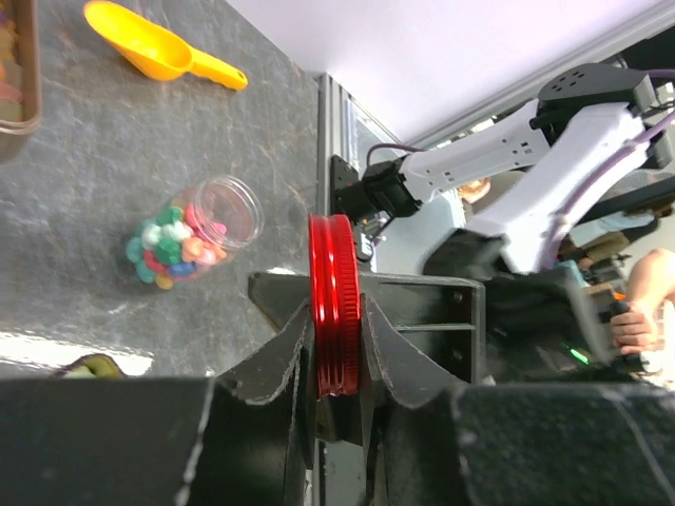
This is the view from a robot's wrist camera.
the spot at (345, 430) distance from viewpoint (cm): 24.8
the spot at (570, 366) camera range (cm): 24.5
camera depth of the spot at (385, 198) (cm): 62.8
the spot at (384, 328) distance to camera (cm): 11.0
